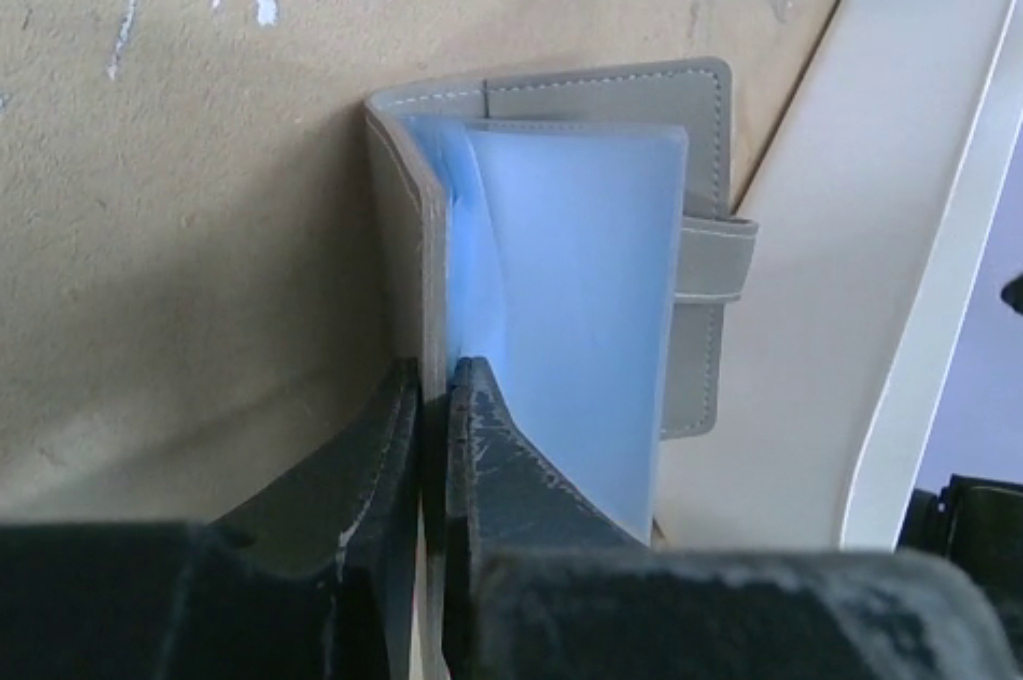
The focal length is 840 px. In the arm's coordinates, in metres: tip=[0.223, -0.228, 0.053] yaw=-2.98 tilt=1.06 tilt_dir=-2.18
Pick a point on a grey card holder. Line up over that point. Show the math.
Grey card holder: pixel (683, 93)
Where the gripper would land: (283, 333)
Offset right in the picture ≈ 0.077 m
Offset up in the picture ≈ 0.049 m
Picture right, in the arm's axes = (cos(yaw), sin(yaw)) = (cos(-2.98), sin(-2.98)) = (-0.987, -0.161)
Picture up, in the arm's axes = (-sin(yaw), cos(yaw)) = (0.161, -0.987)
Move = offset right × picture right + offset up × picture up = 0.077 × (-0.987, -0.161) + 0.049 × (0.161, -0.987) = (-0.068, -0.061) m
Goal = tip + move = (0.223, -0.228) + (-0.068, -0.061) = (0.155, -0.289) m
Length of the move = √((-0.068)² + (-0.061)²) = 0.091 m
Lined up before moving (within 0.02 m)? 0.091 ≥ 0.02, so no
